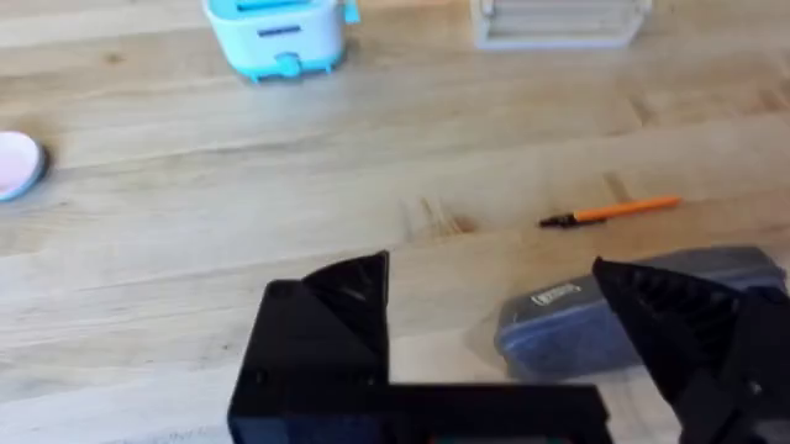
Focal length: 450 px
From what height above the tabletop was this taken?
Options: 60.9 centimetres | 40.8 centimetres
40.8 centimetres
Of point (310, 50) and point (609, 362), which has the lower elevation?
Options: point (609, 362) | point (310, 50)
point (310, 50)
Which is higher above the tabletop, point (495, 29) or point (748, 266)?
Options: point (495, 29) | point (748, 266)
point (748, 266)
